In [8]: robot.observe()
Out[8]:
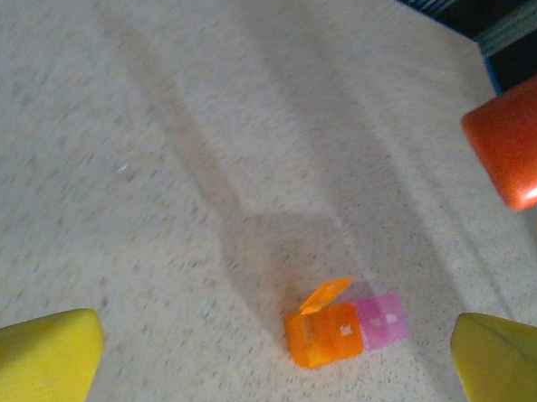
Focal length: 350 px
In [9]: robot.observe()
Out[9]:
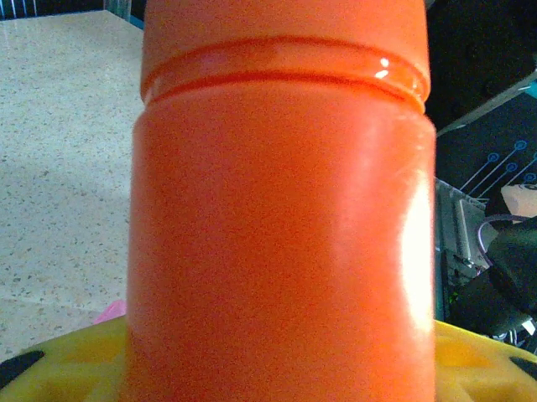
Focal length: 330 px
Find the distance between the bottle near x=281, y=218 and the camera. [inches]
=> 1.8
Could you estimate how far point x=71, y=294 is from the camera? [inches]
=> 10.0
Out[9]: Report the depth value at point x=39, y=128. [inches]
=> 14.3
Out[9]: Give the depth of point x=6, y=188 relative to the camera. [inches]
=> 11.7
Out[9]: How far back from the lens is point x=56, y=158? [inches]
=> 13.5
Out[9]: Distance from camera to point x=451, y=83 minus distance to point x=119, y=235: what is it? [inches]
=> -6.8
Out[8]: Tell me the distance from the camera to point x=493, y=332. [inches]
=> 3.0
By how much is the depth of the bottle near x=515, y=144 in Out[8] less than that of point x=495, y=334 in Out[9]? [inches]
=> 8.8
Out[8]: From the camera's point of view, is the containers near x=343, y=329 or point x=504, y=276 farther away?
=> point x=504, y=276
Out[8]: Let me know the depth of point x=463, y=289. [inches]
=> 16.4
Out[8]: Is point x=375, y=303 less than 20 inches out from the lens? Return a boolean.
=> True
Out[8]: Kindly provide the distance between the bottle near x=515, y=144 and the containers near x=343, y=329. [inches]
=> 7.2
